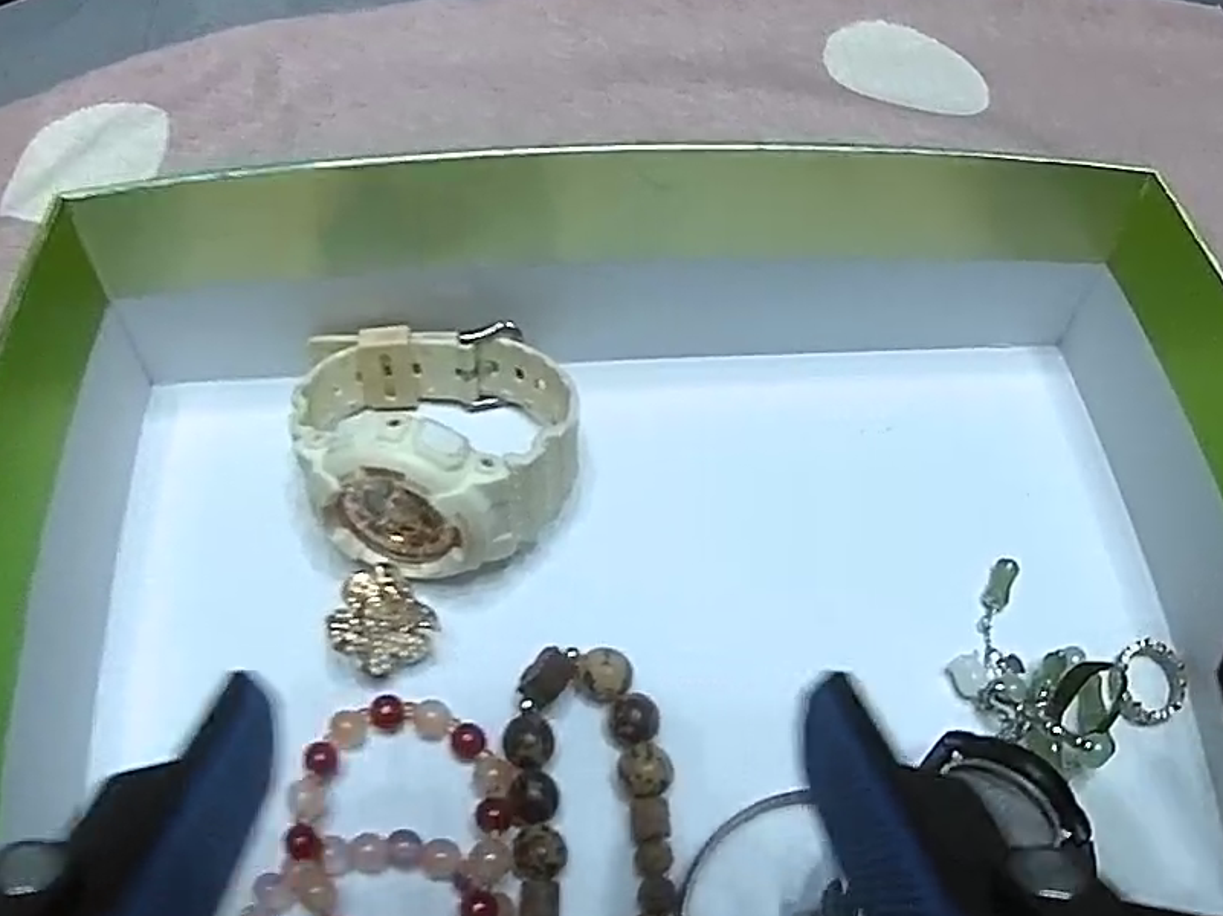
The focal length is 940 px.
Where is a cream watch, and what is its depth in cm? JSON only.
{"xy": [402, 489], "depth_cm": 19.2}
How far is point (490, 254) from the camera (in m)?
0.217
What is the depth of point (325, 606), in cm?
21.3
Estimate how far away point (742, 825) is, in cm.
18.3
